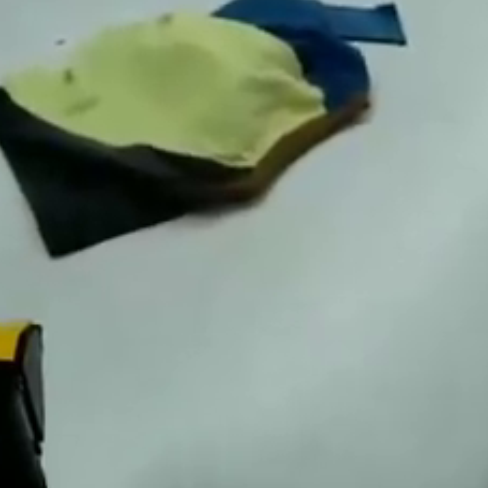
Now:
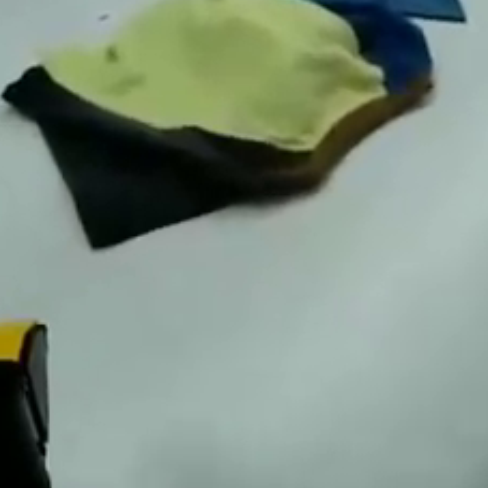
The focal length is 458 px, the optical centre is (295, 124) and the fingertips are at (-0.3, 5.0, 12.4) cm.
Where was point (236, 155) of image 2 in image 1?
[186, 171]
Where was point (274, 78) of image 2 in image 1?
[220, 99]
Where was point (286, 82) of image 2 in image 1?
[232, 103]
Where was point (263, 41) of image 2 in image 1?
[210, 65]
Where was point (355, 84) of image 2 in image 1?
[296, 105]
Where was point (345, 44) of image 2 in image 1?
[287, 67]
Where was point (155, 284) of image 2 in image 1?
[110, 290]
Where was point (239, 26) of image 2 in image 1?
[188, 50]
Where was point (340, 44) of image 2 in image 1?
[282, 67]
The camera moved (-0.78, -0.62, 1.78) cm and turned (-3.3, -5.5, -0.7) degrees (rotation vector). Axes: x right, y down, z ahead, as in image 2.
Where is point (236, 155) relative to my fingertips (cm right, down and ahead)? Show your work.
In image 1: (186, 171)
Lens distortion: small
Corrected for the turn = (186, 171) rotated by (3.3, 5.5, 0.7) degrees = (232, 143)
Disparity in y = 143 − 155 = -12 px
Pixels from centre = 143 − 124 = 19 px
Depth = (focal length × move down − pixels from centre × move ahead) ÷ disparity = (458 × (-0.62) − 19 × 1.78) ÷ (-12) = (-283.96 − 33.82) ÷ (-12) = -317.78 ÷ (-12) = 26.5 cm
Right of the camera = (x − centre x) × depth ÷ focal length = (236 − 295) × 26.5 ÷ 458 = -3.4 cm
Down from the camera = (y − centre y) × depth ÷ focal length = (155 − 124) × 26.5 ÷ 458 = 1.8 cm
Offset = (right, down, depth) − fingertips = (-3.4, 1.8, 26.5) − (-0.3, 5.0, 12.4) = (-3.1, -3.2, 14.1) cm
Would the fingertips close on that exact spot? no
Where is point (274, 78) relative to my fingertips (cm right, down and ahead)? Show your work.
In image 1: (220, 99)
Lens distortion: small
Corrected for the turn = (220, 99) rotated by (3.3, 5.5, 0.7) degrees = (265, 72)
Disparity in x = 265 − 274 = -9 px, too small to triangulate
Estimated depth ≈ 30.1 cm
Right of the camera = (x − centre x) × depth ÷ focal length = (274 − 295) × 30.1 ÷ 458 = -1.4 cm
Down from the camera = (y − centre y) × depth ÷ focal length = (78 − 124) × 30.1 ÷ 458 = -3.0 cm
Offset = (right, down, depth) − fingertips = (-1.4, -3.0, 30.1) − (-0.3, 5.0, 12.4) = (-1.1, -8.0, 17.7) cm
Would the fingertips close on that exact spot? no
